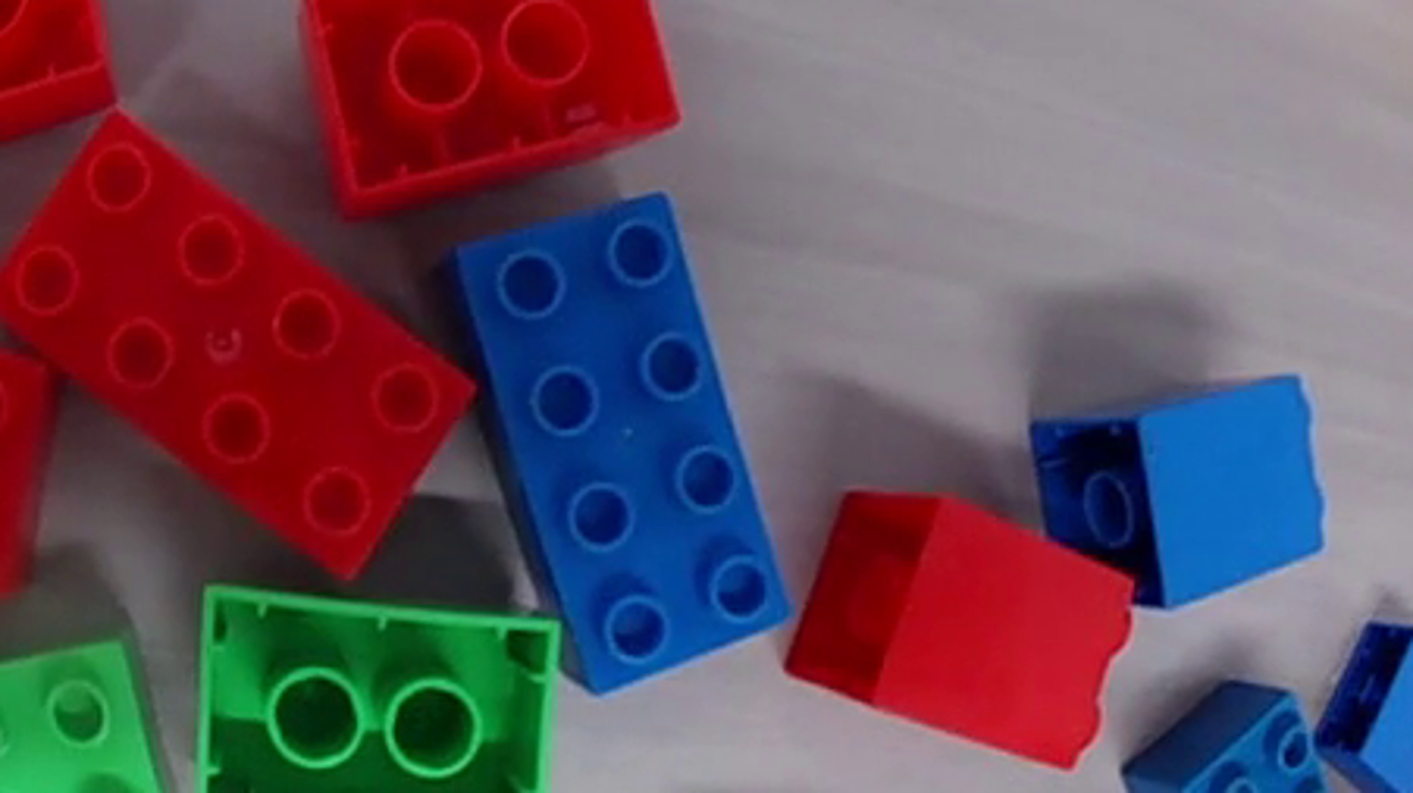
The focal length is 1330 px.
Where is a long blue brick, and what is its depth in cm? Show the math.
Position in the image: (618, 443)
Opposite edges: (550, 222), (682, 663)
Span in the image = √((682 - 550)² + (663 - 222)²) = 460 px
Actual span ≈ 6.4 cm
Depth = focal length · actual span / span in the image = 1330 · 6.4 / 460 = 18.5 cm
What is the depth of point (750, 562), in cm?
18.3
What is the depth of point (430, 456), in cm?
17.0
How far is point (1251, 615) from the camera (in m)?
0.252
